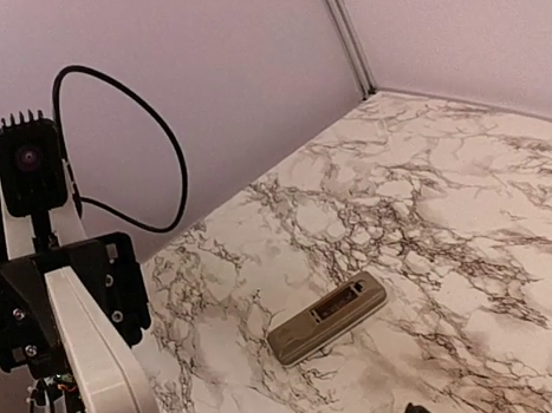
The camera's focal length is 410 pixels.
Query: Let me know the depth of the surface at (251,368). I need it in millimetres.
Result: 412 millimetres
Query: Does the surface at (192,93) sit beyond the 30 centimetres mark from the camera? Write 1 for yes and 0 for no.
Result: 1
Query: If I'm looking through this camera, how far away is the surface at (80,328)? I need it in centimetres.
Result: 10.6 centimetres
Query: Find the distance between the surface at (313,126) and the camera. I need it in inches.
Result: 34.5 inches
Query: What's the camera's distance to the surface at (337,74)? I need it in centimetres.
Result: 87.1 centimetres
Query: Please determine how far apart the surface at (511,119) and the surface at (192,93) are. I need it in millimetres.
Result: 548 millimetres
